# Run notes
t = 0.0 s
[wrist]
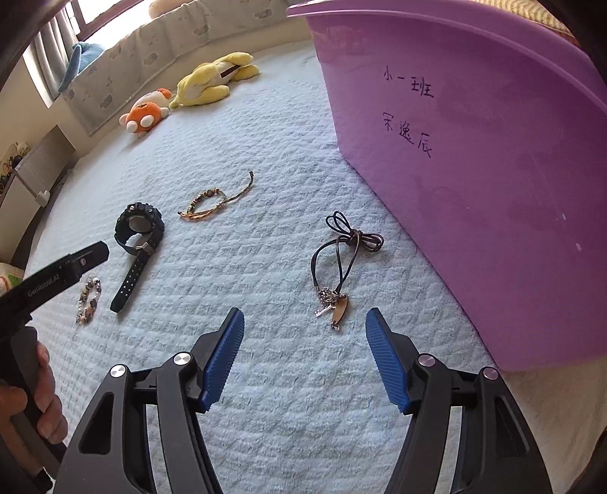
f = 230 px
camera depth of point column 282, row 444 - 0.13 metres.
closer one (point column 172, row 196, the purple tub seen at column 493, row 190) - The purple tub seen at column 493, row 190.
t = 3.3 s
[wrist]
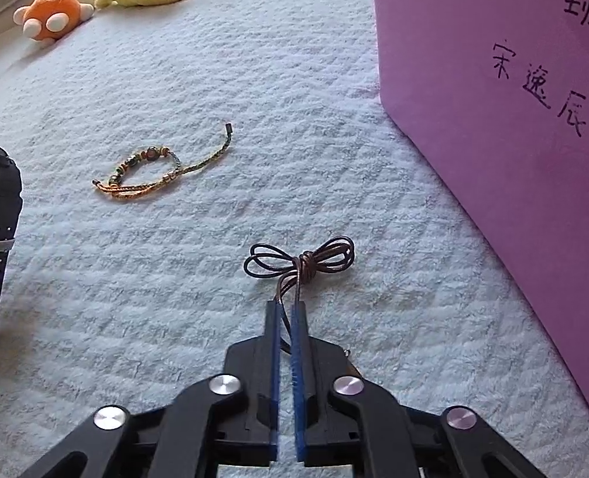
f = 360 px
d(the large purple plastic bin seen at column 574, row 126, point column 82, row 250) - 0.25 metres.
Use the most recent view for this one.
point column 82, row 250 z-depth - 0.19 metres.
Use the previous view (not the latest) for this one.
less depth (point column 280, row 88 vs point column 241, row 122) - Point column 241, row 122.
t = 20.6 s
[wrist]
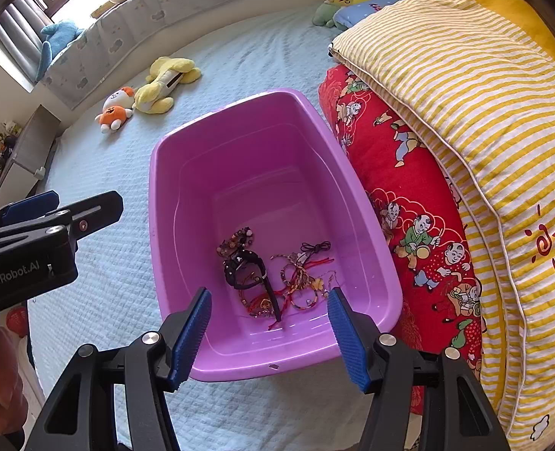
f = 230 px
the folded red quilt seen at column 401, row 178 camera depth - 0.23 metres.
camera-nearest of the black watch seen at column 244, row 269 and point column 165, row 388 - Point column 165, row 388.
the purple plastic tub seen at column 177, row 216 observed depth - 0.33 metres.
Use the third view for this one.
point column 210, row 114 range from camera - 0.32 metres.
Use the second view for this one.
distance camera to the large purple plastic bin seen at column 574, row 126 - 0.08 metres.
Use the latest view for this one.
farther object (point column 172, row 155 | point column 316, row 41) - Point column 316, row 41.
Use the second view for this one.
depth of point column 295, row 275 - 0.17 metres.
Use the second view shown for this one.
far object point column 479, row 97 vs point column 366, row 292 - Point column 366, row 292.
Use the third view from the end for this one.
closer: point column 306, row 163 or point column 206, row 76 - Point column 306, row 163.
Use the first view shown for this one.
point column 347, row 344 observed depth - 0.16 metres.
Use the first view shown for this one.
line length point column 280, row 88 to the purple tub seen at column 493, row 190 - 0.50 metres.
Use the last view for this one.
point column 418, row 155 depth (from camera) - 0.22 metres.
